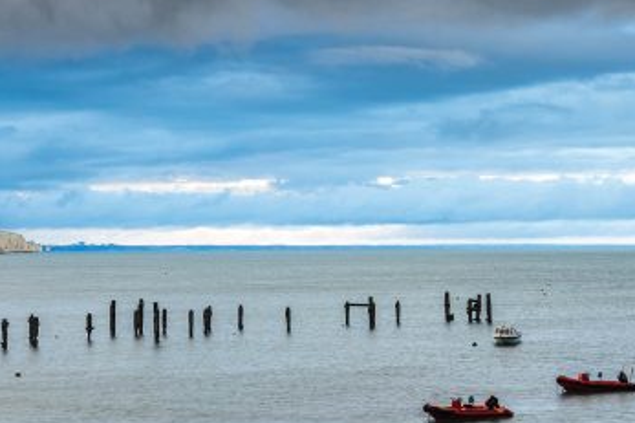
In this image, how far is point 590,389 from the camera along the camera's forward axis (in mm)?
80509

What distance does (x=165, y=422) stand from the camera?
6821 cm

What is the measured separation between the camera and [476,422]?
67.7 m

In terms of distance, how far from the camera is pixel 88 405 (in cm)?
7486

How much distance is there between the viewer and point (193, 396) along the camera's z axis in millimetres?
79040

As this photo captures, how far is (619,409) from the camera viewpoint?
74.5 metres

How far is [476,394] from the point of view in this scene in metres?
81.5

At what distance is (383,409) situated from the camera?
7408cm
